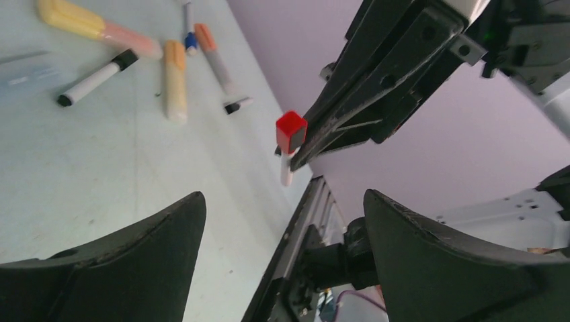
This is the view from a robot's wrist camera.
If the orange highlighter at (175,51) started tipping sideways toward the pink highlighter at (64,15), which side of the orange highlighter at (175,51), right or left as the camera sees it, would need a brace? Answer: left
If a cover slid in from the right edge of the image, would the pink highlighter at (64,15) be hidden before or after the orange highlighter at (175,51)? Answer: after
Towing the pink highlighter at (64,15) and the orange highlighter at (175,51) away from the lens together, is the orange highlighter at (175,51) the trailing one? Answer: no
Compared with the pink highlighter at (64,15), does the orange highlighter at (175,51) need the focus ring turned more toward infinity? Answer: yes
